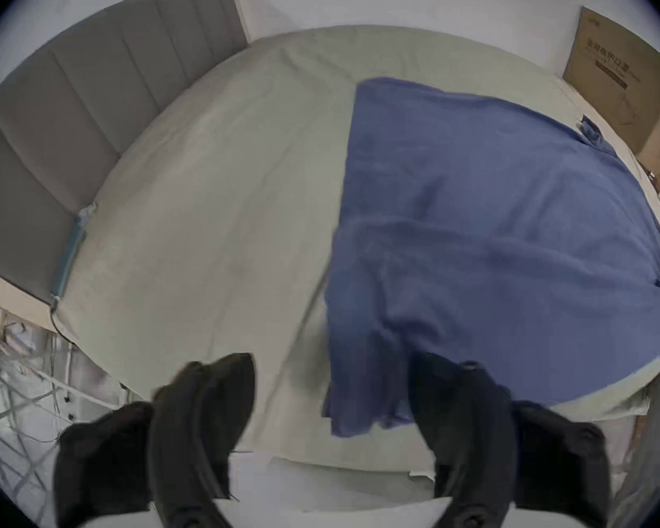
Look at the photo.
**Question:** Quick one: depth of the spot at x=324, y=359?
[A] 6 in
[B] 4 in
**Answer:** [A]

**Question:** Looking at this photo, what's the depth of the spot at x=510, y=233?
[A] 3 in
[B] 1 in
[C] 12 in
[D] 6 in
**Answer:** [D]

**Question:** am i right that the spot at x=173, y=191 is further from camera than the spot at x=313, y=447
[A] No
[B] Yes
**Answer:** [B]

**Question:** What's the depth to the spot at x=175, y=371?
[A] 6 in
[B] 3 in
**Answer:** [A]

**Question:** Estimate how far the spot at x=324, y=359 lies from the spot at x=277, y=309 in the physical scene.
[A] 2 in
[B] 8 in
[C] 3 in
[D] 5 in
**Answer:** [A]

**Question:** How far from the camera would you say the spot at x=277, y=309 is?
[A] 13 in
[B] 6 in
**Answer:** [B]

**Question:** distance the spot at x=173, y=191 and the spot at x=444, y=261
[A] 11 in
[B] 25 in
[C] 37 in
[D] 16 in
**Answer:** [A]

